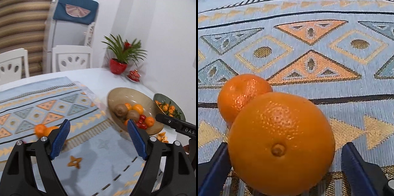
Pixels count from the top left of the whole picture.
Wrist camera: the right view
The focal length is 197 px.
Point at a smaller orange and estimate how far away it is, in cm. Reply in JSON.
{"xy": [242, 94], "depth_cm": 13.1}
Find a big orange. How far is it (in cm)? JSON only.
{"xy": [281, 144], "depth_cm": 8.4}
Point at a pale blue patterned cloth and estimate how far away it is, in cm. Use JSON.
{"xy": [317, 38], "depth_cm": 19.7}
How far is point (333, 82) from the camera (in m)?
0.162
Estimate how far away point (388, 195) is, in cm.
6.5
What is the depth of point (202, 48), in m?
0.220
